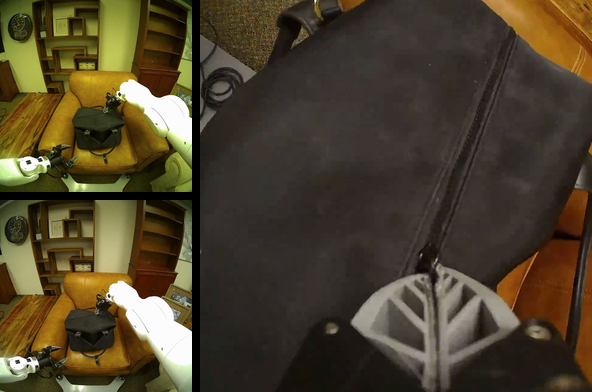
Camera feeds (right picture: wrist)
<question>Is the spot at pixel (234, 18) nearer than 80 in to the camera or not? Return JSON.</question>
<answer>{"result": true}</answer>
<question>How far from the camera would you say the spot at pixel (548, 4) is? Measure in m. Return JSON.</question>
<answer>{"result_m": 0.69}</answer>
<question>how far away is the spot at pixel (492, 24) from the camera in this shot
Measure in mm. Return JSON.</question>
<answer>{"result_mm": 188}</answer>
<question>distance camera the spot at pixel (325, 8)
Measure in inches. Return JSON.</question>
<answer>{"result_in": 7}</answer>
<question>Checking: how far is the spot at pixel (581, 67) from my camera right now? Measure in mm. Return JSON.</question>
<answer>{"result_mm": 385}</answer>
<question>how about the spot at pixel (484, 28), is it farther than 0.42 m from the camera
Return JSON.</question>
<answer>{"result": false}</answer>
